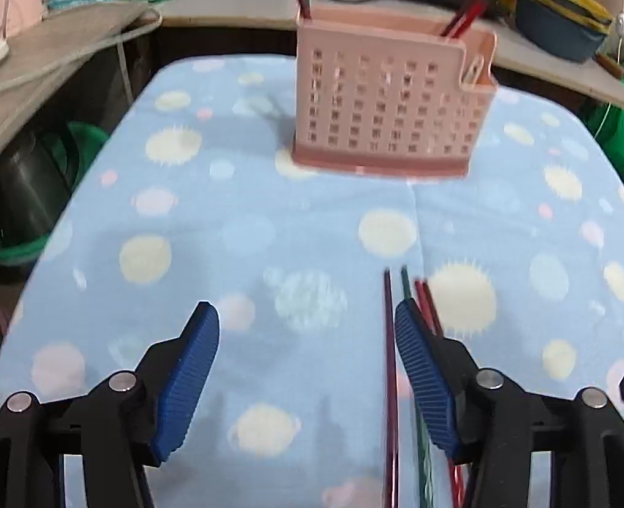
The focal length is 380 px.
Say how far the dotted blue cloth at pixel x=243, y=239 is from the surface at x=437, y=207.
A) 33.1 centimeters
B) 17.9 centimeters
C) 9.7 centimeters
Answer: B) 17.9 centimeters
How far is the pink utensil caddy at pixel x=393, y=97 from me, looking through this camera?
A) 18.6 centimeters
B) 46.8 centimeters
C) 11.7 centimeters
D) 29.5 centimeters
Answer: D) 29.5 centimeters
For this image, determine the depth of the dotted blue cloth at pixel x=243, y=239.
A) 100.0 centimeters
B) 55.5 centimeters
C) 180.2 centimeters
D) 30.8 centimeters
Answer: D) 30.8 centimeters
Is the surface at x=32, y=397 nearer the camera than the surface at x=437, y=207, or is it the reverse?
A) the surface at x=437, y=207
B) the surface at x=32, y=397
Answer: B) the surface at x=32, y=397
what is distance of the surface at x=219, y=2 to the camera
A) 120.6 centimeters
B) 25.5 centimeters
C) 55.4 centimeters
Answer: C) 55.4 centimeters
